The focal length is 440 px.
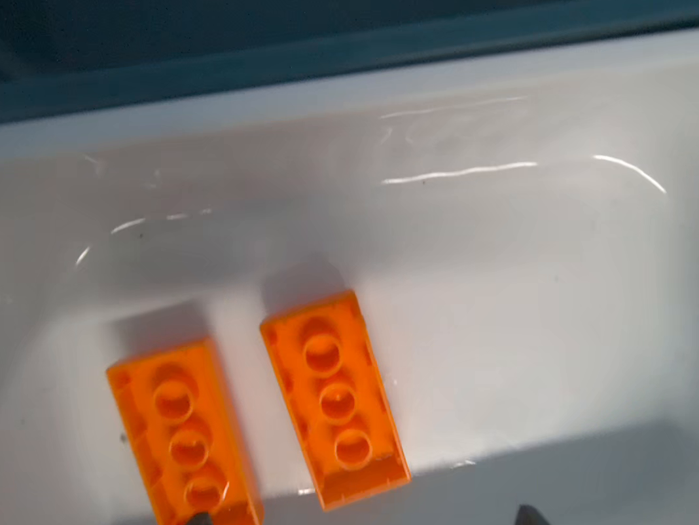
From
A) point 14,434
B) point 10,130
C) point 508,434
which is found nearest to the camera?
point 10,130

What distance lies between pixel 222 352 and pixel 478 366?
0.296 ft

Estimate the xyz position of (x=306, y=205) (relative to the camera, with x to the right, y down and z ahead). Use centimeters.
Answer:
(-1.4, -1.7, 14.4)

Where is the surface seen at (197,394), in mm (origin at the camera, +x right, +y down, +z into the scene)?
(-49, 40, 144)

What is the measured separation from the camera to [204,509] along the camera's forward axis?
145mm

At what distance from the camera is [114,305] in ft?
0.476

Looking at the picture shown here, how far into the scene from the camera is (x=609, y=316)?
0.155 meters

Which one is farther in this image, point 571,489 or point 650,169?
point 571,489

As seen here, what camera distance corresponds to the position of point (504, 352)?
156 millimetres

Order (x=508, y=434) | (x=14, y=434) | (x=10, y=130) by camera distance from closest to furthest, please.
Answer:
(x=10, y=130)
(x=14, y=434)
(x=508, y=434)

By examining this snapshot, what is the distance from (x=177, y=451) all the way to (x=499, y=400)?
112 millimetres

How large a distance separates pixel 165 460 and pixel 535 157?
0.498 ft

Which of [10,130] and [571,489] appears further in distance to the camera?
[571,489]

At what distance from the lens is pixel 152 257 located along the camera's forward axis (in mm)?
144

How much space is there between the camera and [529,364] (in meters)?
0.157

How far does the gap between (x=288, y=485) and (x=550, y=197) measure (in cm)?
13.2

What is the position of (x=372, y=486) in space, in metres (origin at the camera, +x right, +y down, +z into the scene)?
(0.008, 0.070, 0.147)

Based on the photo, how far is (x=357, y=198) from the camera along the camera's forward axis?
14.4 centimetres

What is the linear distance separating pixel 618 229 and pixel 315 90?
0.397 ft

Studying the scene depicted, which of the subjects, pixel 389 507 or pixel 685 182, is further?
pixel 389 507

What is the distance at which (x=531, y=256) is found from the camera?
150 mm

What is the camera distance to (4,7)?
0.430 feet

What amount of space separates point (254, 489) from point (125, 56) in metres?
0.137
